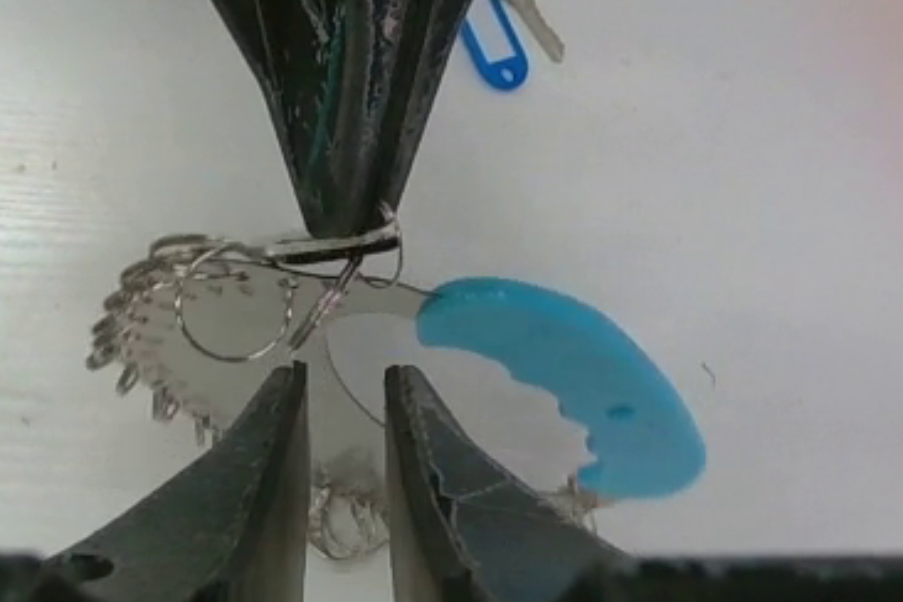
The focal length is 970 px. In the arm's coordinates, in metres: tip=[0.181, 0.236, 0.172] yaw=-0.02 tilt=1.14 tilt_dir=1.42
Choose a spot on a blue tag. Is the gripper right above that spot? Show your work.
Blue tag: pixel (487, 45)
Spot straight below the gripper: (202, 442)
Gap right in the image ≈ 0.099 m
Gap up in the image ≈ 0.147 m
Image right, in the arm's axes = (cos(yaw), sin(yaw)) = (cos(-0.02), sin(-0.02)) = (1.000, -0.020)
Image up, in the arm's axes = (-sin(yaw), cos(yaw)) = (0.020, 1.000)
Move = gap right × image right + gap up × image up = 0.099 × (1.000, -0.020) + 0.147 × (0.020, 1.000) = (0.102, 0.145) m
Goal = tip + move = (0.181, 0.236) + (0.102, 0.145) = (0.283, 0.381) m
Length of the move = √(0.102² + 0.145²) = 0.177 m
Lined up (within 0.02 m)? 0.177 ≥ 0.02, so no
